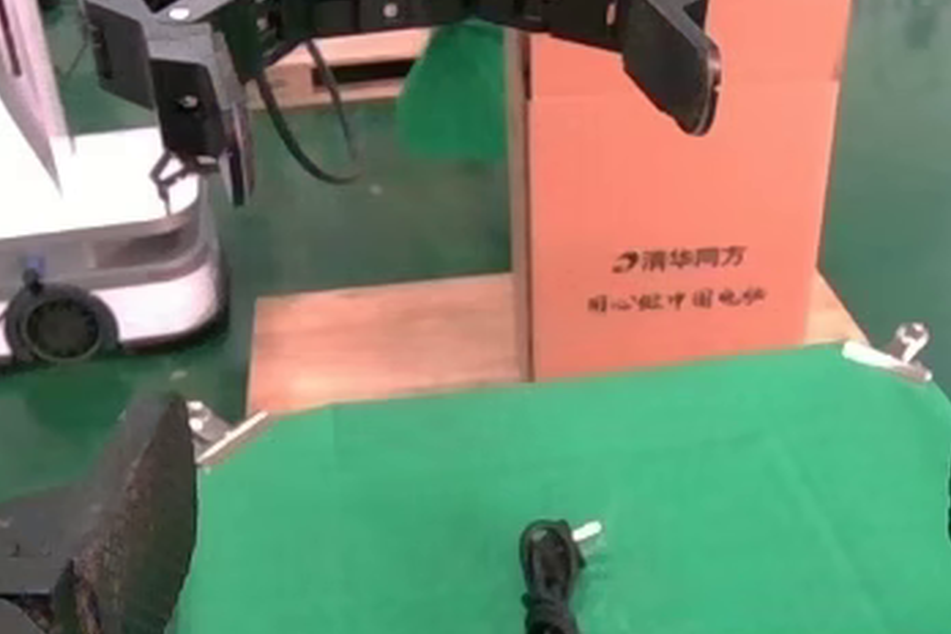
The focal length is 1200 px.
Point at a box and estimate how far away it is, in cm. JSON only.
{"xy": [662, 217], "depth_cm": 158.3}
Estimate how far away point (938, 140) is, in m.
2.79
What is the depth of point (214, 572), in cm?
81.0
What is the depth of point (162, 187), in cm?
211.5
